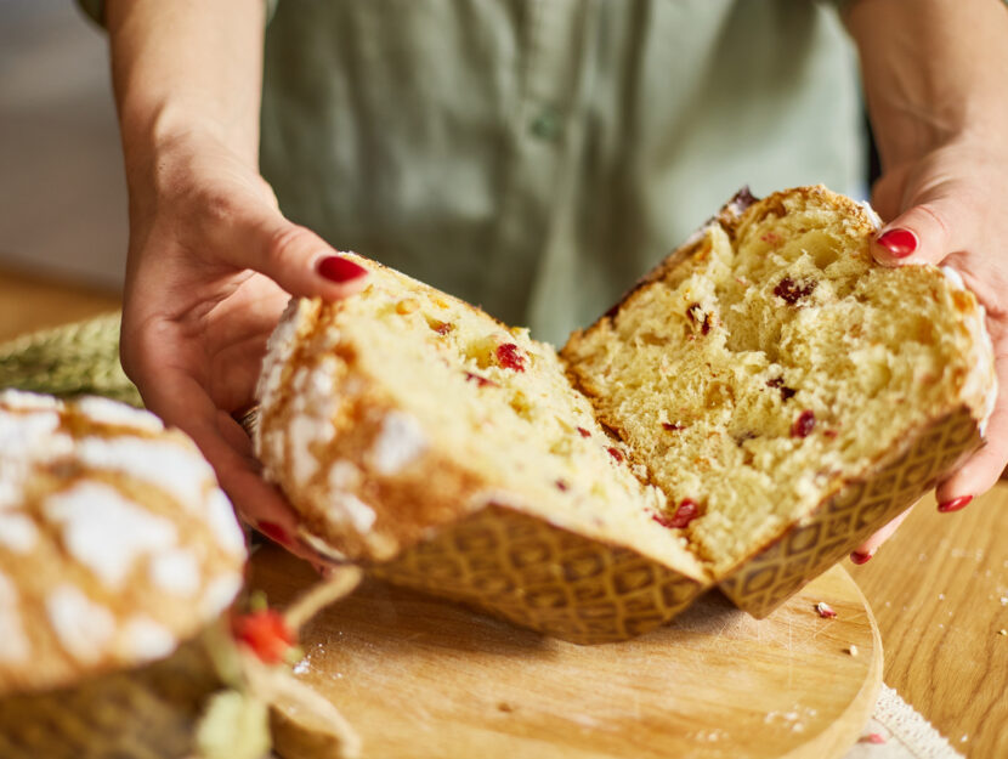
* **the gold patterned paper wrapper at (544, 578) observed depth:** 413 millimetres
